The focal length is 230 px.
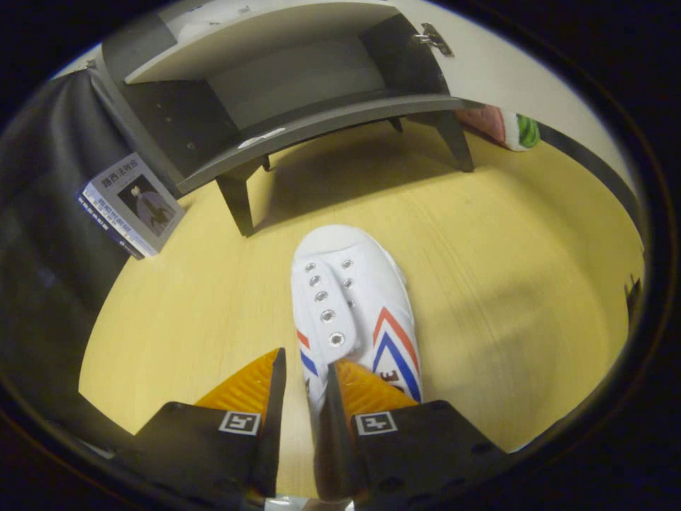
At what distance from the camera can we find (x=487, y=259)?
189mm

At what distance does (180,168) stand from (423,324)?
0.301m

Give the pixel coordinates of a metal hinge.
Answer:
(435,39)

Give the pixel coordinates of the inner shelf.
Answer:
(291, 85)

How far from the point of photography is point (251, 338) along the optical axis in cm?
20.5

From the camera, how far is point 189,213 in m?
0.485

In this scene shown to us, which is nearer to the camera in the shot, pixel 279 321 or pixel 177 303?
pixel 279 321

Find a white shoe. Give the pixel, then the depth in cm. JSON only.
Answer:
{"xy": [352, 298], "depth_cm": 15.5}

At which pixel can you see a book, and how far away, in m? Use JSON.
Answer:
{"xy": [132, 206], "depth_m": 0.334}

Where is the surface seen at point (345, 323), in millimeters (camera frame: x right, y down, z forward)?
(4, 47, 135)

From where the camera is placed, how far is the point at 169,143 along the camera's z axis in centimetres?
18.1

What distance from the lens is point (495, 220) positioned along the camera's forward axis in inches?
8.54

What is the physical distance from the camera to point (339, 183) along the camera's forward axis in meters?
0.337

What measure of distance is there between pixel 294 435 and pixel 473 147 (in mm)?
512

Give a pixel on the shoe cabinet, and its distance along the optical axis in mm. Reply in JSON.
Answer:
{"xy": [306, 123], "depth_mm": 200}

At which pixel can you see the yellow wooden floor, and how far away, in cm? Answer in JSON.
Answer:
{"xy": [511, 283], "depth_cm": 16.7}

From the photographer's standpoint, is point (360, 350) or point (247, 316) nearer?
point (360, 350)

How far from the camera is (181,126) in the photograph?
201 millimetres

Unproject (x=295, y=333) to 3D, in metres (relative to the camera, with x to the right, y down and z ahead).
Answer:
(-0.040, 0.081, 0.197)

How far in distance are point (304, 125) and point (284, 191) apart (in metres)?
0.188

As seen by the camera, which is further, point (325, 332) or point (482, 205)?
point (482, 205)

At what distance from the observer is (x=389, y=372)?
11.7 centimetres

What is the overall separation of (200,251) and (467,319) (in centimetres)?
38.9
